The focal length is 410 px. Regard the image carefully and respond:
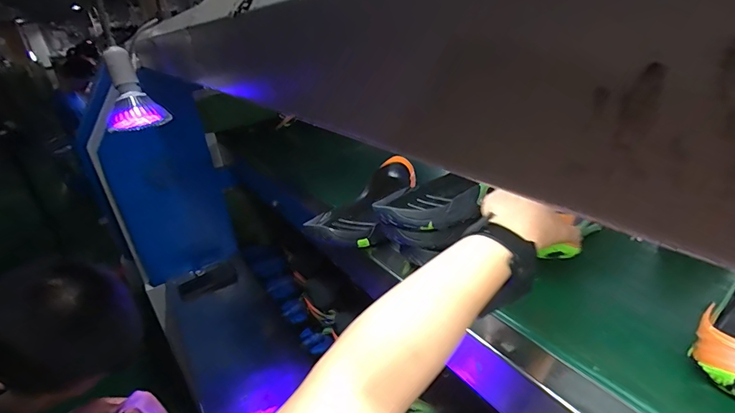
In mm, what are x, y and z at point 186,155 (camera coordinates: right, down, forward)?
(-541, -154, 1216)

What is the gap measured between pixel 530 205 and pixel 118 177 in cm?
118.8

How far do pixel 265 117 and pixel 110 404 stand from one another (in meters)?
0.824

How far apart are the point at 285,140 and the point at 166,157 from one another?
0.353m

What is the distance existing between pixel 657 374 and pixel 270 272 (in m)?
1.149

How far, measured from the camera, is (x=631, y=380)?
0.346 metres

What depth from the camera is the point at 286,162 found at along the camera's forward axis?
4.354 ft

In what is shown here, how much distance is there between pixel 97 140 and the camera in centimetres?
108.3

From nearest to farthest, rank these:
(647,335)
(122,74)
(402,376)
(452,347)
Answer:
1. (402,376)
2. (452,347)
3. (647,335)
4. (122,74)

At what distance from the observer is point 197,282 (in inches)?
49.97

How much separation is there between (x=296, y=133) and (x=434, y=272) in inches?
40.83

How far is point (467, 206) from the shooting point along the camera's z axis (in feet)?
1.527

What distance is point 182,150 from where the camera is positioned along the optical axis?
1200 mm

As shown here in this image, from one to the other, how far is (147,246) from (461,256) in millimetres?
1286

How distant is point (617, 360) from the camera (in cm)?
36.6

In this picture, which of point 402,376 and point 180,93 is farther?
point 180,93

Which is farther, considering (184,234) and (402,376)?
(184,234)

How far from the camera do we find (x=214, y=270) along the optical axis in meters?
1.293

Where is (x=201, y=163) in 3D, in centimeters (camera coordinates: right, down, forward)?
(-51.2, -13.4, 125.1)

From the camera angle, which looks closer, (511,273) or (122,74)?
(511,273)

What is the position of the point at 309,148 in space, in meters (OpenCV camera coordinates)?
(-0.188, -0.190, 1.317)

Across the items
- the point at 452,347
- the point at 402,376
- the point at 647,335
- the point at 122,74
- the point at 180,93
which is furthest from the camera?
the point at 180,93

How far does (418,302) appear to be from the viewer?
12.25 inches
